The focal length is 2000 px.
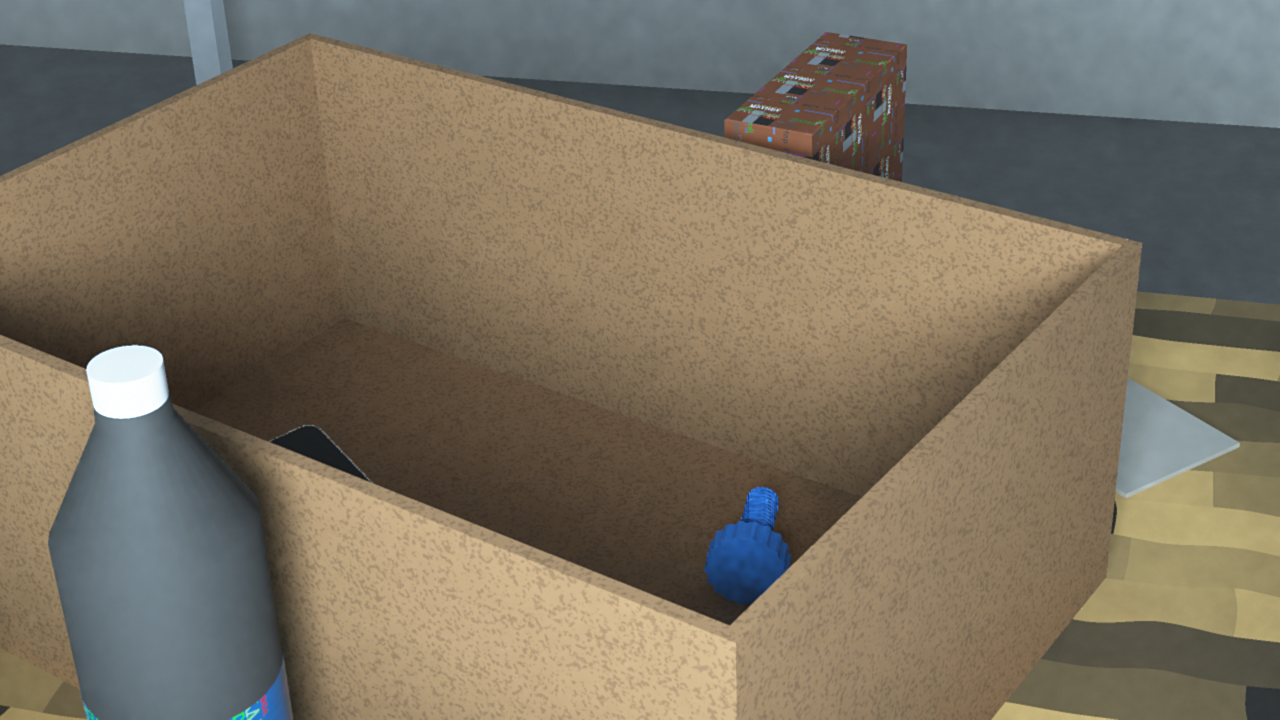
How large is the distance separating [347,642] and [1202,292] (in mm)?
2264

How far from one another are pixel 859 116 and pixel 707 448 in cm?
23.4

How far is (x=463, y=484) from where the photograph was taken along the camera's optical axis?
50.07 inches

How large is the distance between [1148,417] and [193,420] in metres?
0.661

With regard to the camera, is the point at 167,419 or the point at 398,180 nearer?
the point at 167,419

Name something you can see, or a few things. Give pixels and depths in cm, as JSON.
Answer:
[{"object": "bottle", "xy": [163, 564], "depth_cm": 80.5}]

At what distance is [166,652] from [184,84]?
311.1 cm

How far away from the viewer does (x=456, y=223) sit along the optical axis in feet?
4.432

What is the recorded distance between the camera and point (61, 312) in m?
1.237

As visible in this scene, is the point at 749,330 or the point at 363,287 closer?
the point at 749,330

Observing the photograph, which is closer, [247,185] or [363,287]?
[247,185]

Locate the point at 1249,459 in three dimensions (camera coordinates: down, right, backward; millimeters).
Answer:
(63, 388, -1273)

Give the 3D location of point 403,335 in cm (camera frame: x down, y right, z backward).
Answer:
(-1.8, -17.0, -143.5)

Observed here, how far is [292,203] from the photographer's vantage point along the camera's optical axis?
1.385 m

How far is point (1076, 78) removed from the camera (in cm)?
350.7

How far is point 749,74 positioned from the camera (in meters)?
3.651

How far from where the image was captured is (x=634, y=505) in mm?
1246

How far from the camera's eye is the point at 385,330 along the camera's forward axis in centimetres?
144.4
